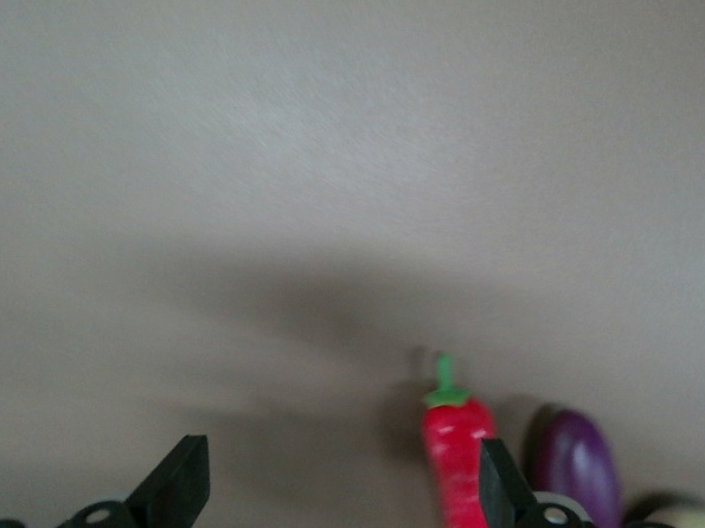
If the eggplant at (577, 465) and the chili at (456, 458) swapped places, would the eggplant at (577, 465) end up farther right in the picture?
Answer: no
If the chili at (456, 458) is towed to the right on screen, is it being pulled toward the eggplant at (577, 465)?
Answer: yes
